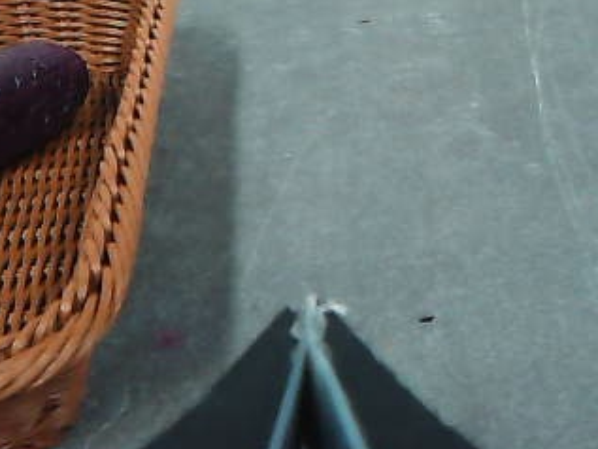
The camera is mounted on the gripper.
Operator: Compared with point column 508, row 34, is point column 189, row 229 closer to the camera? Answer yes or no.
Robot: yes
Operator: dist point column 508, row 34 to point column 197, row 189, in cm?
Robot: Best guess: 19.9 cm.
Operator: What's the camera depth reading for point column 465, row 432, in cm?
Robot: That's 25.7 cm.
